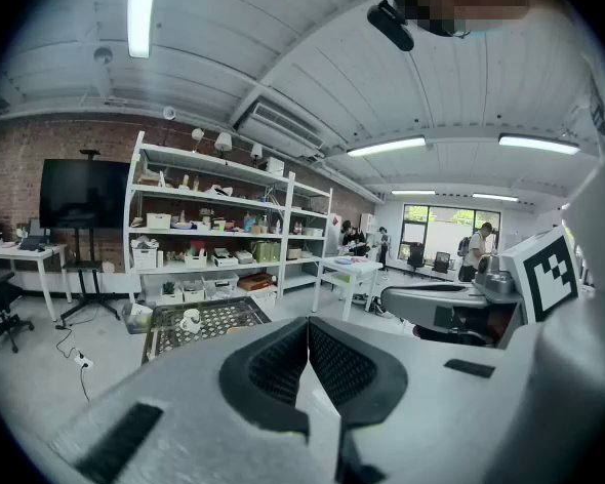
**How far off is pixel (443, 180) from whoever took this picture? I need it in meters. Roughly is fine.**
2.8 meters.

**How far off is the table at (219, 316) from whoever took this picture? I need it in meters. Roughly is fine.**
0.8 meters.

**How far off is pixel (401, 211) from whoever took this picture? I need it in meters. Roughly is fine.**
5.2 meters.

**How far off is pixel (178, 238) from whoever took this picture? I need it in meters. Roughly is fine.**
1.8 meters.

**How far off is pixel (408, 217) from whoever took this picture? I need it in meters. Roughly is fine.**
5.1 meters.

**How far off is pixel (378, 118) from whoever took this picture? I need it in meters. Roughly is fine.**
1.8 meters.

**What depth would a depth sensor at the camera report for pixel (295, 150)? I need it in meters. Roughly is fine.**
2.6 meters.

